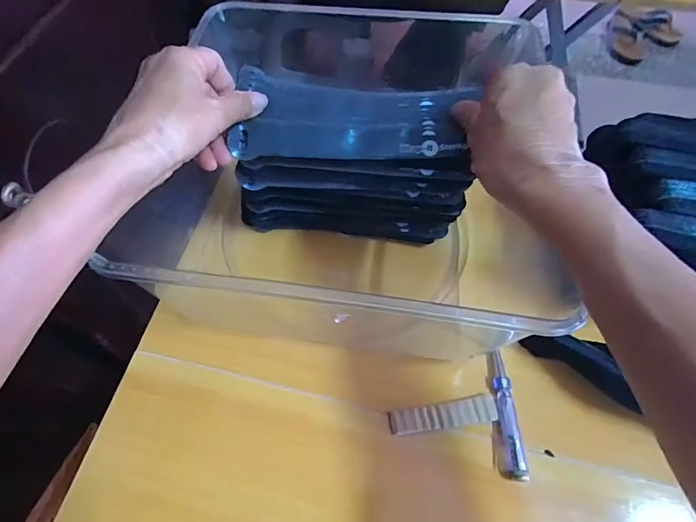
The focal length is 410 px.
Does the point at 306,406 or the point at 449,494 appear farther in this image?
the point at 306,406

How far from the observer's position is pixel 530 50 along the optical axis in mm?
961

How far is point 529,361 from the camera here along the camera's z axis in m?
0.386

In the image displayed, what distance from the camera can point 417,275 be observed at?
1.354ft

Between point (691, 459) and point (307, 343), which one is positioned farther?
point (307, 343)

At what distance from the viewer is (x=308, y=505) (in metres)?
0.324

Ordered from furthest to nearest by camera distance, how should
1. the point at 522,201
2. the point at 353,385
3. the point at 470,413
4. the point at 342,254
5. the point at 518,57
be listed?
the point at 518,57, the point at 342,254, the point at 353,385, the point at 470,413, the point at 522,201

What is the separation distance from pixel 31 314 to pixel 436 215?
0.328 metres

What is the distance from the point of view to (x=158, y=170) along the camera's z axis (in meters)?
0.228

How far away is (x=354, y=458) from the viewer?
0.331 metres

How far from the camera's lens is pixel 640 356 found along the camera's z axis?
19.4cm

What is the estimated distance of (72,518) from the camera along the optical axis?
0.289 metres

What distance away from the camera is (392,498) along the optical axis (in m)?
0.314

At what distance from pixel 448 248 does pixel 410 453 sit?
20.2 centimetres

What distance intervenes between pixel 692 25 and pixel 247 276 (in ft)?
6.595

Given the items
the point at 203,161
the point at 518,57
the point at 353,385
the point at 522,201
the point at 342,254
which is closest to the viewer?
the point at 522,201

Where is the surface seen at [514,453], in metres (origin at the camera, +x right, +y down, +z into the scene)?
(0.125, 0.145, 0.320)

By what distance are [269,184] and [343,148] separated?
7.1 cm

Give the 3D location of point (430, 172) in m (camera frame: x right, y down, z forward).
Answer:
(0.068, -0.075, 0.349)

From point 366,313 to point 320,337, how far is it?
5.0 centimetres

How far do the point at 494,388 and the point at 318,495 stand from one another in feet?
0.553

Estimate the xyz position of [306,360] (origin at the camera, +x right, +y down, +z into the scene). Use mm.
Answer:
(-40, 94, 386)

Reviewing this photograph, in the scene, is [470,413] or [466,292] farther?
[466,292]
